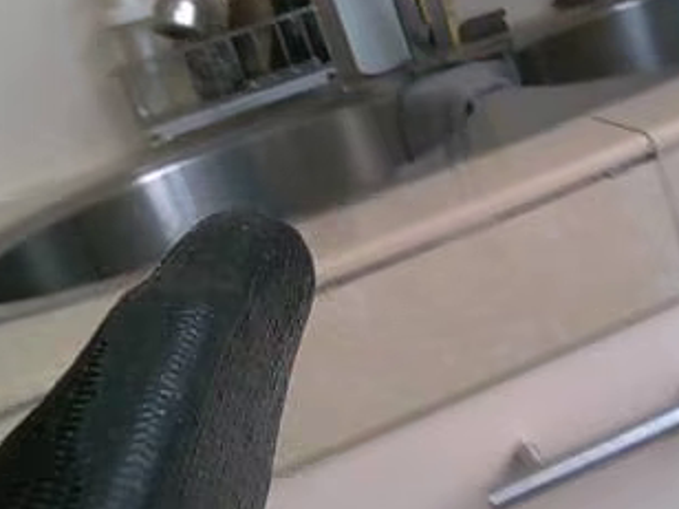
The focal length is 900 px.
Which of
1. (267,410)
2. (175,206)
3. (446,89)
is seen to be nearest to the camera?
(267,410)

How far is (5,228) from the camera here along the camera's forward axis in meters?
0.815

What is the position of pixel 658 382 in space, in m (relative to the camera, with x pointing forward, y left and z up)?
(0.424, -0.153, -0.062)

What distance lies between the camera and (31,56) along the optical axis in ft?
2.942

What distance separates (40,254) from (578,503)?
48.3cm

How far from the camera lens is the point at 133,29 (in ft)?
2.810

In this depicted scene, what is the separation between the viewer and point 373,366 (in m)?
0.397

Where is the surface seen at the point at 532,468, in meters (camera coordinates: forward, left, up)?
(0.406, -0.087, -0.096)

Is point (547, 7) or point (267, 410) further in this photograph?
point (547, 7)

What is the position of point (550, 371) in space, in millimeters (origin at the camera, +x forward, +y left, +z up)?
(413, -97, -54)

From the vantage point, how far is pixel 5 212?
0.881 meters

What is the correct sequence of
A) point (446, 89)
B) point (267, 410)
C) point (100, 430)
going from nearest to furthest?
point (100, 430) → point (267, 410) → point (446, 89)

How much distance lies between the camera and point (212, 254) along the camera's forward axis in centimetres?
9.1

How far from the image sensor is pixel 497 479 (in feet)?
1.398

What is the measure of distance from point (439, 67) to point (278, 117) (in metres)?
0.162

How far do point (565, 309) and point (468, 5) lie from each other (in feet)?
1.993

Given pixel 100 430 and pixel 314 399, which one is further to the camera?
pixel 314 399

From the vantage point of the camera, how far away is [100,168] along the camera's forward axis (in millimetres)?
917

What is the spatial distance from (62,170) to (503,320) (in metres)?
0.640

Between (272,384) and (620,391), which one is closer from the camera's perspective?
(272,384)

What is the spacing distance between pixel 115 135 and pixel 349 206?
1.753ft

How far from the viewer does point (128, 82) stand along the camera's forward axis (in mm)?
874

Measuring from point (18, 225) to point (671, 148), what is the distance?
0.588 metres
